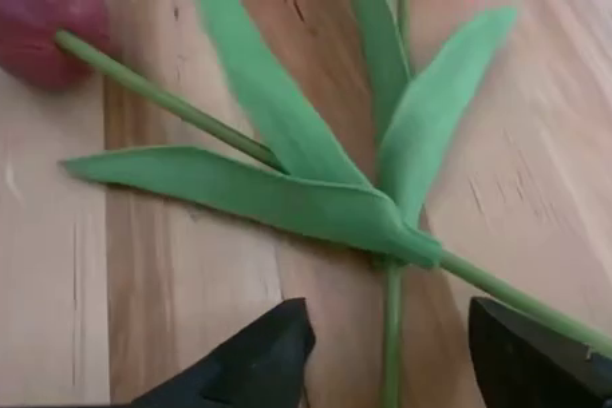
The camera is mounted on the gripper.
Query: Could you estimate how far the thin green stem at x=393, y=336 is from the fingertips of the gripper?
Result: The gap is 0.006 m.
